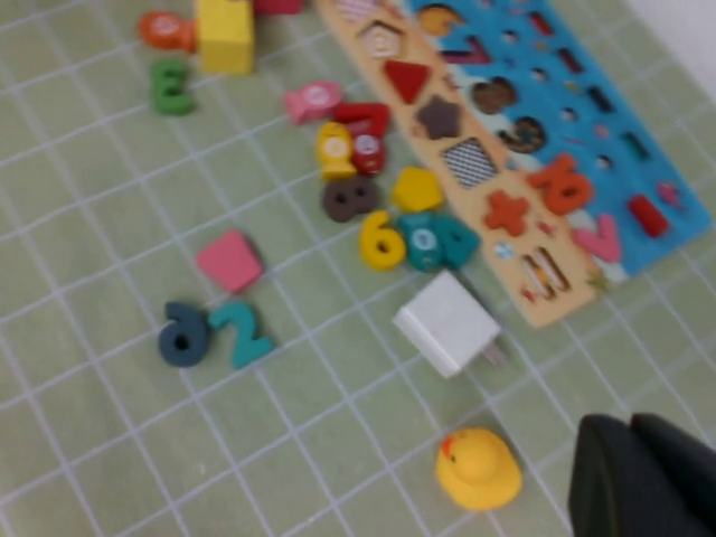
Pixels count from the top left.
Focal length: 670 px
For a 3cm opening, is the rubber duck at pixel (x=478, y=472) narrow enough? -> no
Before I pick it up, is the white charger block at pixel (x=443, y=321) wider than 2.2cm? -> yes
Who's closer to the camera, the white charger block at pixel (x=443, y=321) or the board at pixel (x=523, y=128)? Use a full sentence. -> Checking the white charger block at pixel (x=443, y=321) against the board at pixel (x=523, y=128), the one with less depth is the white charger block.
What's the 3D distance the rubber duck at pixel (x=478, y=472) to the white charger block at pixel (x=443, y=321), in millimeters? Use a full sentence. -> The distance from the rubber duck at pixel (x=478, y=472) to the white charger block at pixel (x=443, y=321) is 91mm.
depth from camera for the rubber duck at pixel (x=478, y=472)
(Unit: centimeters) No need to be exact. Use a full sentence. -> Relative to the camera, the rubber duck at pixel (x=478, y=472) sits at a depth of 38cm.
